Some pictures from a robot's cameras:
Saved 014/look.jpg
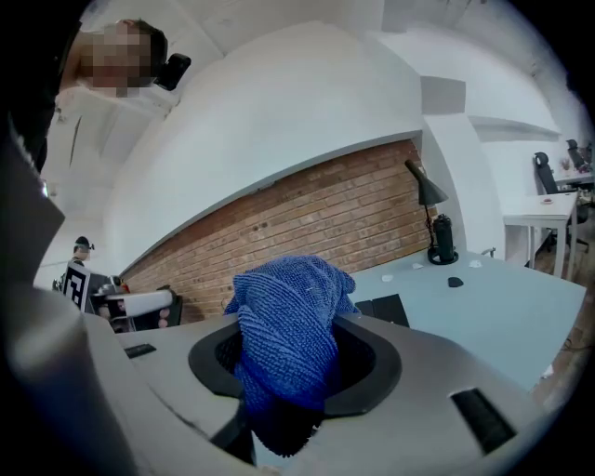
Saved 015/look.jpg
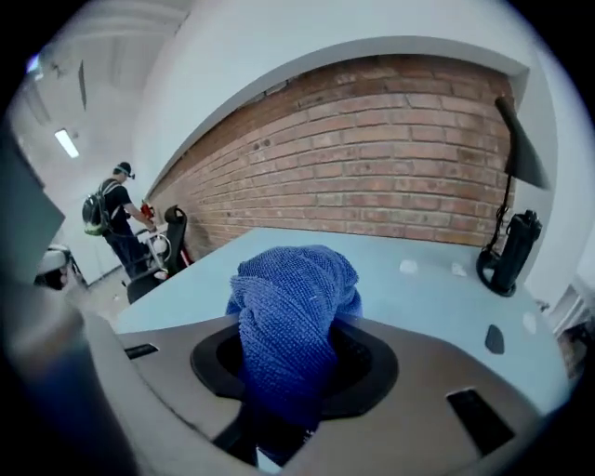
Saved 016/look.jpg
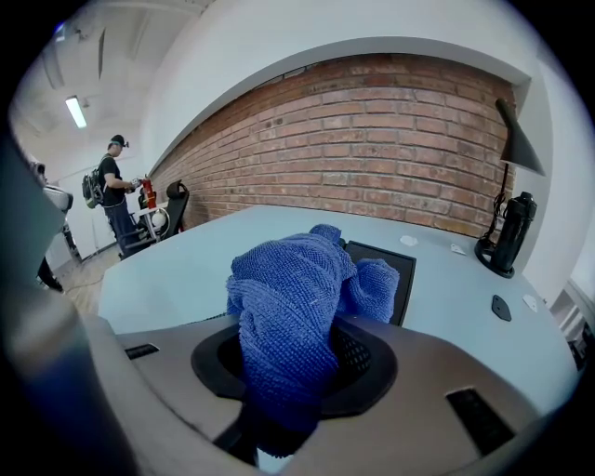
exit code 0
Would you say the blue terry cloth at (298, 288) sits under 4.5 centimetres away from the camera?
No.
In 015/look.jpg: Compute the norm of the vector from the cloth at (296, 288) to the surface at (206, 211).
About 133.2 centimetres.
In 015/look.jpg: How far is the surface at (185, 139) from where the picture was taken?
About 68.0 centimetres.
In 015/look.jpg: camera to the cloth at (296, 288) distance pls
About 7.4 centimetres.
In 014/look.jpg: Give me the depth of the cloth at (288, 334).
About 6.6 centimetres.
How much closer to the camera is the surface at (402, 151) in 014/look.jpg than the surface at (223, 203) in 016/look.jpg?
38.9 centimetres.
